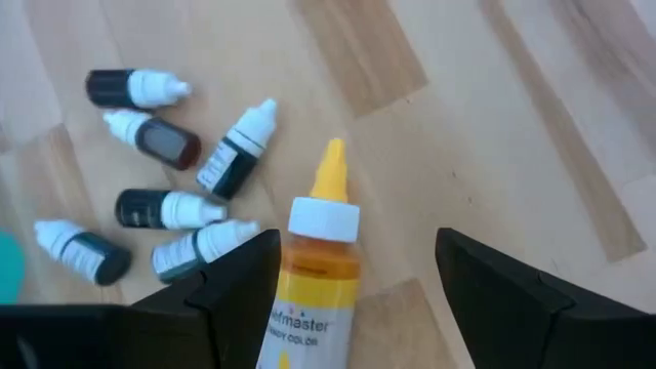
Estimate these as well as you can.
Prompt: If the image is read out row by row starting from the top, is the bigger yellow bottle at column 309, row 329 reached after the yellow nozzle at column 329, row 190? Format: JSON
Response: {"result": "yes"}

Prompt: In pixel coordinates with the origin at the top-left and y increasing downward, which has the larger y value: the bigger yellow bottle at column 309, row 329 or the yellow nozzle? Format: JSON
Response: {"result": "the bigger yellow bottle"}

